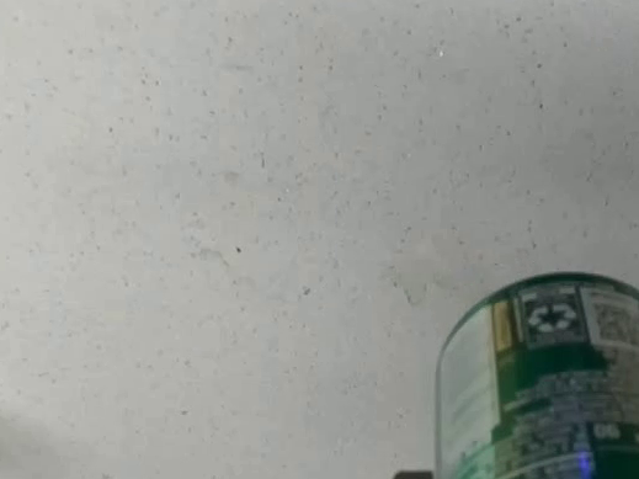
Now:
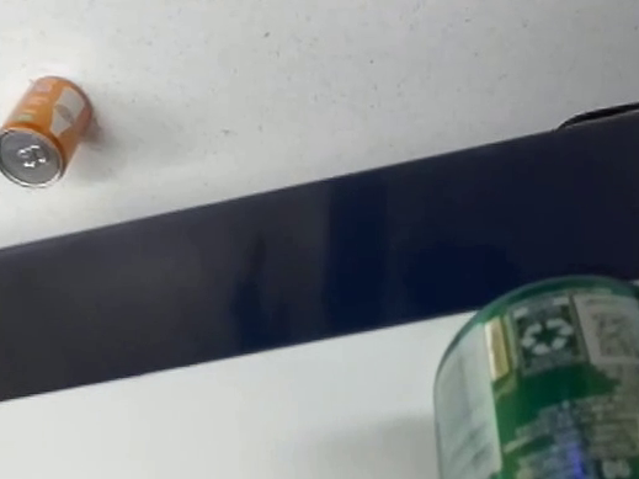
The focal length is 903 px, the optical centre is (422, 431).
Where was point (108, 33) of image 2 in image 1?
[10, 357]
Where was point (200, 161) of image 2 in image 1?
out of view
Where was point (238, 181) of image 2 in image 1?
out of view
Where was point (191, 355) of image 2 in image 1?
out of view
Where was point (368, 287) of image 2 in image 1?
out of view
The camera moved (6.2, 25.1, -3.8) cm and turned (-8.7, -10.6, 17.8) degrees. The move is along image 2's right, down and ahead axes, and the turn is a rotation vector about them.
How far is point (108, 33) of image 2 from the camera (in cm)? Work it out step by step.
Same point in image 1: (10, 357)
Lens distortion: small
Corrected for the turn = (10, 357) rotated by (8.7, 10.6, -17.8) degrees = (169, 327)
Shift in y = 327 - 33 = 294 px
Pixels from centre = 327 - 431 = -104 px
Depth = (focal length * move down - pixels from centre * move ahead) / shift = (903 * 25.1 - (-104) * (-3.8)) / 294 = (22665.3 - 395.2) / 294 = 22270.1 / 294 = 75.7 cm
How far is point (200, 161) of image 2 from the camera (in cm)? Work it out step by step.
Same point in image 1: out of view, so can't triangulate
Estimated depth: about 84.0 cm
